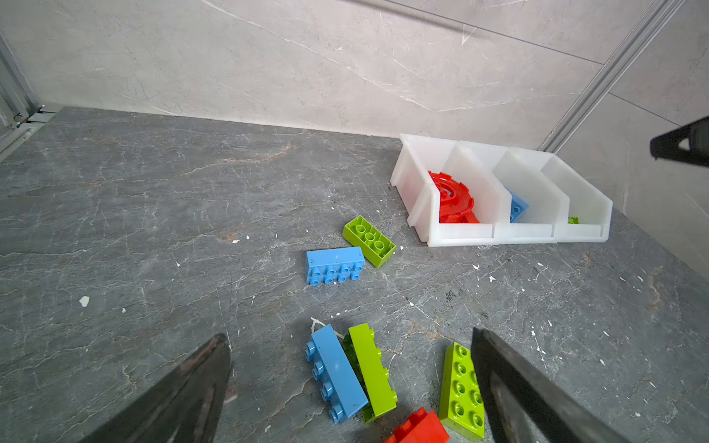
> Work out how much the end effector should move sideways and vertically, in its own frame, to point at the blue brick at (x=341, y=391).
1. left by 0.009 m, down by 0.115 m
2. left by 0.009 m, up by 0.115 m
1
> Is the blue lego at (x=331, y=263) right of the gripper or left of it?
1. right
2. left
2
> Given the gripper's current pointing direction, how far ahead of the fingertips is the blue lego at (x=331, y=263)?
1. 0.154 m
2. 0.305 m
1
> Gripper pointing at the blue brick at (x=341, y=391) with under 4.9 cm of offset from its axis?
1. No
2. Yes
1
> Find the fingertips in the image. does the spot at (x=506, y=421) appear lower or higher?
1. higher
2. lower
2
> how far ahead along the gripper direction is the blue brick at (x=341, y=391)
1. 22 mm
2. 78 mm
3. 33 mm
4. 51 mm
4
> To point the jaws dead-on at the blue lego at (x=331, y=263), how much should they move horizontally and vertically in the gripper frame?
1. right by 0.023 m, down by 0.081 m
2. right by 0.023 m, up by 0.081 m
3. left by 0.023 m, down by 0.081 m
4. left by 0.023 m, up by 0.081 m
3
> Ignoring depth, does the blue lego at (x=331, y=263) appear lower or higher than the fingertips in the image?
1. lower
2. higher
2
